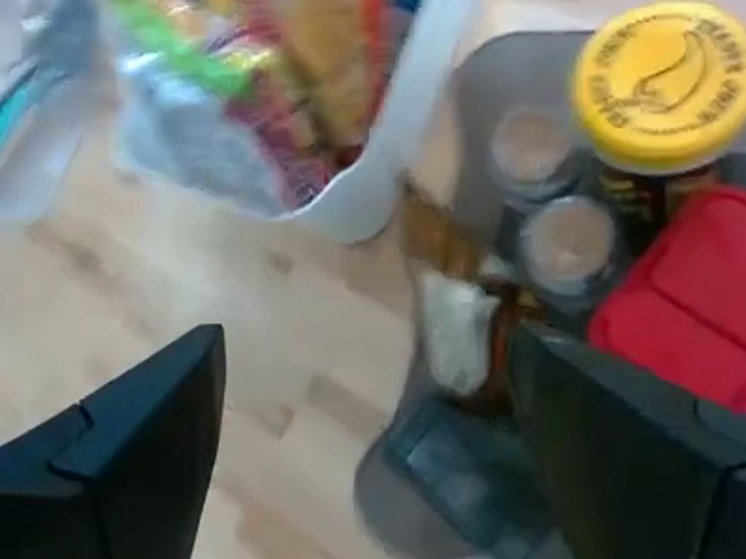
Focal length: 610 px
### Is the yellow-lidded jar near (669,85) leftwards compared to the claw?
No

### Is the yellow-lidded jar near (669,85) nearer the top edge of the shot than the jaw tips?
Yes

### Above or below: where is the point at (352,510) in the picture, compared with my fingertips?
Below

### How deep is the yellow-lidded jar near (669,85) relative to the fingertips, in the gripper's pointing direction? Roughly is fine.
3 inches

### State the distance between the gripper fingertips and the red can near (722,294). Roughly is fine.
5 inches

